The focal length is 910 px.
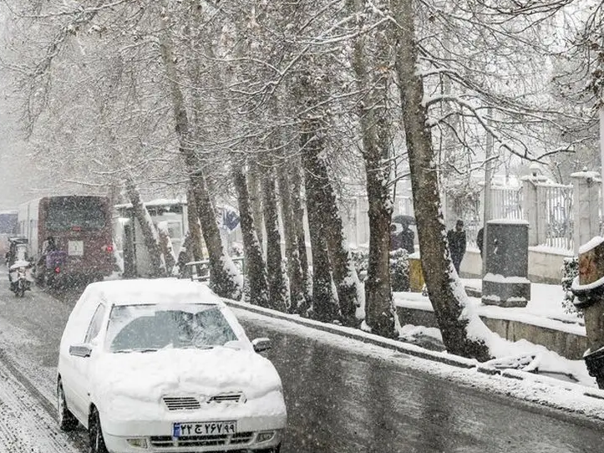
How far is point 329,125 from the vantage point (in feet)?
60.6

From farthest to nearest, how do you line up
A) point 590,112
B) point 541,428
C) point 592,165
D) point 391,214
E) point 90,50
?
point 592,165 → point 90,50 → point 391,214 → point 590,112 → point 541,428

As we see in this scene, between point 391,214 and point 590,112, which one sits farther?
point 391,214

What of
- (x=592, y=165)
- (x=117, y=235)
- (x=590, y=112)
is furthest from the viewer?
(x=117, y=235)

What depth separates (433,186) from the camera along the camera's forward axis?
1469 centimetres

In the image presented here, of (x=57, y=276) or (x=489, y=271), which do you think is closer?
(x=489, y=271)

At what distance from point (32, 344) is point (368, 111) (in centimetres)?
770

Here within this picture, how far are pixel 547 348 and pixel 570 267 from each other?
2983 millimetres

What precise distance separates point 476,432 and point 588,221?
10712mm

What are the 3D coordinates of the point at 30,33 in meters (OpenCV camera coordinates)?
(-9.67, -6.89, 32.19)

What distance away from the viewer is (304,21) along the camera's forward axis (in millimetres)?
17025

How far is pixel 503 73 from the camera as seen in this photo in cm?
2210

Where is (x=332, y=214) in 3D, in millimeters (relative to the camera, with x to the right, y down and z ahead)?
(626, -253, 18948)

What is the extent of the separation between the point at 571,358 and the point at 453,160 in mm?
6552

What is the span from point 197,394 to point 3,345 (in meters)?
10.4

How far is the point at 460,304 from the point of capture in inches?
567

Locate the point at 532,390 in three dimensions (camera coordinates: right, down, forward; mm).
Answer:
(2896, 2062, 11481)

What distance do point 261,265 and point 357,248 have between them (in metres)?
8.90

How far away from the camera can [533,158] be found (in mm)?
15986

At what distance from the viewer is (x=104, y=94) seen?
29.4 meters

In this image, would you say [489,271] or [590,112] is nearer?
[590,112]

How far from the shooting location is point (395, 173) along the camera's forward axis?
19604mm

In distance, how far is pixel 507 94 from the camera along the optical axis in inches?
699
